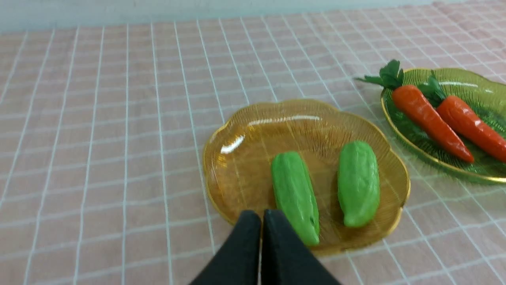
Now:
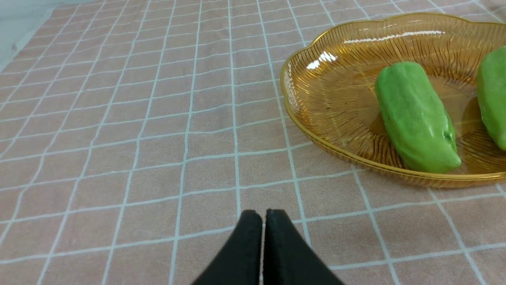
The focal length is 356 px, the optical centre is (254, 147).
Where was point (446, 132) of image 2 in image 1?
[311, 217]
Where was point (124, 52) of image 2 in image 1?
[55, 107]
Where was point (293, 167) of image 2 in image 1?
[211, 236]
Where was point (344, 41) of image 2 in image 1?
[251, 120]
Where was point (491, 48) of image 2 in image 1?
[353, 133]
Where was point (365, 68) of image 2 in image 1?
[266, 141]
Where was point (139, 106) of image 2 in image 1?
[78, 173]
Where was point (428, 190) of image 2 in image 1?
hidden
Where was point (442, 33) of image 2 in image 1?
[320, 119]
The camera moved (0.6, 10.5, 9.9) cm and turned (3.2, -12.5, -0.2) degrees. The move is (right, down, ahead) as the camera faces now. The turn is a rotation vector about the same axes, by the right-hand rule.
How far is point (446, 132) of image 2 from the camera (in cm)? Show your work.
In image 1: (311, 217)
Lens distortion: small
Corrected for the turn = (311, 217) rotated by (-3.2, 12.5, 0.2) degrees = (396, 243)
Shift in y = 243 - 132 = 111 px
Pixels from centre = 243 - 147 = 96 px
Depth = (focal length · move down - pixels from centre · move ahead) / shift = (356 · 10.5 - 96 · 9.9) / 111 = (3738 - 950.4) / 111 = 2787.6 / 111 = 25.1 cm
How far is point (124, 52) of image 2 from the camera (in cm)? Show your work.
In image 1: (55, 107)
Lens distortion: small
Corrected for the turn = (55, 107) rotated by (-3.2, 12.5, 0.2) degrees = (148, 129)
Shift in y = 129 - 52 = 77 px
Pixels from centre = 129 - 147 = -18 px
Depth = (focal length · move down - pixels from centre · move ahead) / shift = (356 · 10.5 - (-18) · 9.9) / 77 = (3738 - (-178.2)) / 77 = 3916.2 / 77 = 50.9 cm
